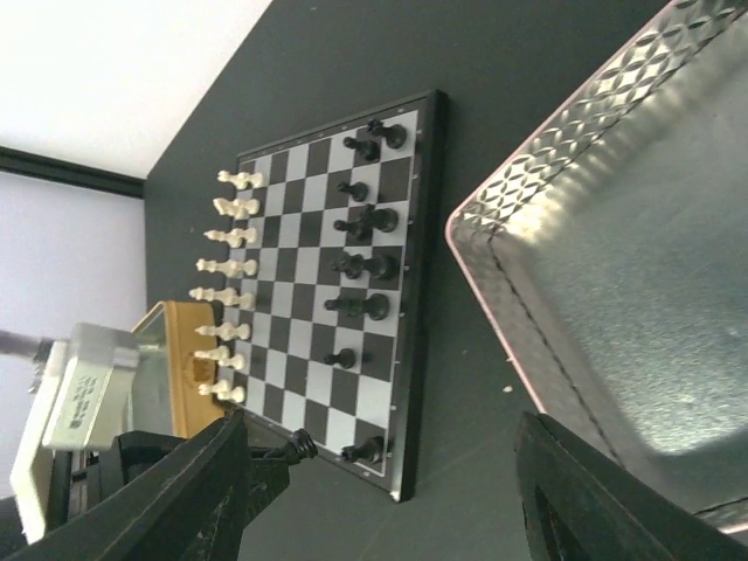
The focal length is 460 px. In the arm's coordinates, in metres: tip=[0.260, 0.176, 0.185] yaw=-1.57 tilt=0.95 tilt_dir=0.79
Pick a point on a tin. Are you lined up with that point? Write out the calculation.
Tin: pixel (551, 151)
Going straight down, the gripper lands at: (642, 392)
Offset right in the picture ≈ -0.023 m
Offset up in the picture ≈ 0.120 m
Picture right, in the arm's axes = (cos(yaw), sin(yaw)) = (cos(-1.57), sin(-1.57)) = (0.001, -1.000)
Picture up, in the arm's axes = (-sin(yaw), cos(yaw)) = (1.000, 0.001)
Move = offset right * picture right + offset up * picture up = -0.023 * (0.001, -1.000) + 0.120 * (1.000, 0.001) = (0.120, 0.023) m
Target = tip + move = (0.260, 0.176) + (0.120, 0.023) = (0.380, 0.199) m
Length of the move = sqrt(0.120^2 + 0.023^2) = 0.122 m
Lined up (within 0.02 m)? 0.122 >= 0.02, so no
